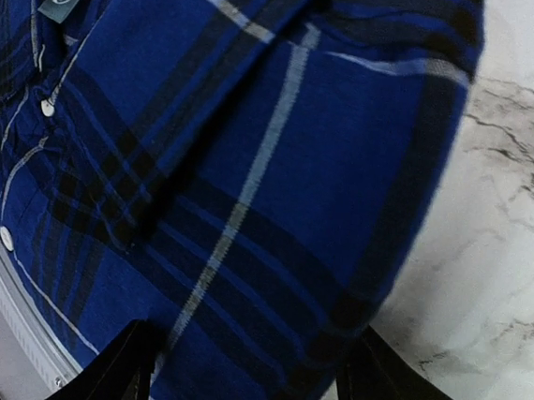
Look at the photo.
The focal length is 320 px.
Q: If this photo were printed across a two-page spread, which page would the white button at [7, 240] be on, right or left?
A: Left.
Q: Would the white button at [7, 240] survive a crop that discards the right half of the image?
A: Yes.
